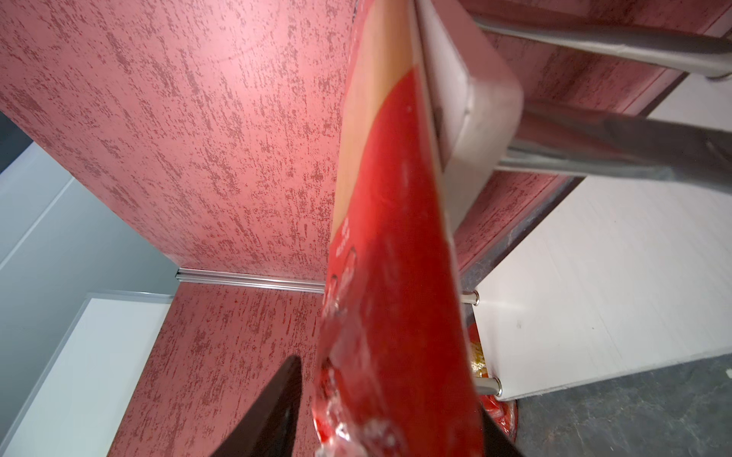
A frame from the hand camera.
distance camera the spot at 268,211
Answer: About 59.7cm.
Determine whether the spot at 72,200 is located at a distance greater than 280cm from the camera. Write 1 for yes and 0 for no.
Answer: 0
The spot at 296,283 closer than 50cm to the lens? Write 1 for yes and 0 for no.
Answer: 0
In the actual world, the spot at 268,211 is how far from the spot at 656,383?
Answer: About 66.2cm.
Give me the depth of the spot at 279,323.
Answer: About 89.2cm.
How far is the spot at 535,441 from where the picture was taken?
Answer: About 45.4cm.
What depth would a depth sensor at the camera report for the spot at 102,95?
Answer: About 37.5cm.
